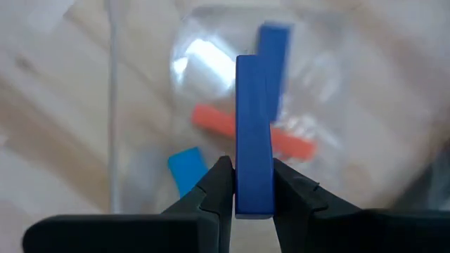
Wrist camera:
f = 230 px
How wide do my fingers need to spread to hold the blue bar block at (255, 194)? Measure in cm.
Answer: 1.4cm
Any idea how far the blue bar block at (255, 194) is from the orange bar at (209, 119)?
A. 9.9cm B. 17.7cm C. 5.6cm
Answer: A
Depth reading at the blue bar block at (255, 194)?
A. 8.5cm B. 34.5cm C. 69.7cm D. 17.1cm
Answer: A
